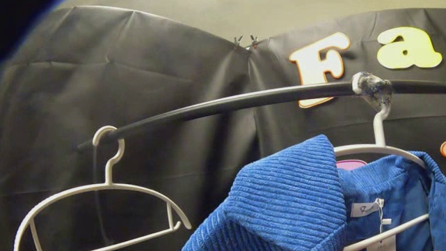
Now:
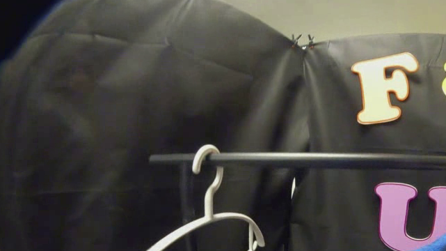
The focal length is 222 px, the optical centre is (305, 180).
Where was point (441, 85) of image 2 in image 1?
[376, 56]
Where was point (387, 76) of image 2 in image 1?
[322, 58]
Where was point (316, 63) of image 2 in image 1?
[260, 60]
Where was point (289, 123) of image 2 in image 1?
[235, 118]
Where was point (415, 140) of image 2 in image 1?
[357, 114]
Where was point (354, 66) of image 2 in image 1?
[291, 55]
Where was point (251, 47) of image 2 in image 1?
[189, 54]
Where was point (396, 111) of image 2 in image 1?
hidden
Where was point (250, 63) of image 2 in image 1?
[189, 67]
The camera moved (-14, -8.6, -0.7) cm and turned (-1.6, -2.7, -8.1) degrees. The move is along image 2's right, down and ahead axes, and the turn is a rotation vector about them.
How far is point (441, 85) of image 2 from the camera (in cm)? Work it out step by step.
Match in image 1: (376, 56)
Lens distortion: too large to triangulate
Estimated depth ~ 64.5 cm
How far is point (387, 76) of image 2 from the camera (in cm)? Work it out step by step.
Match in image 1: (322, 58)
Lens distortion: too large to triangulate
Estimated depth ~ 75.3 cm
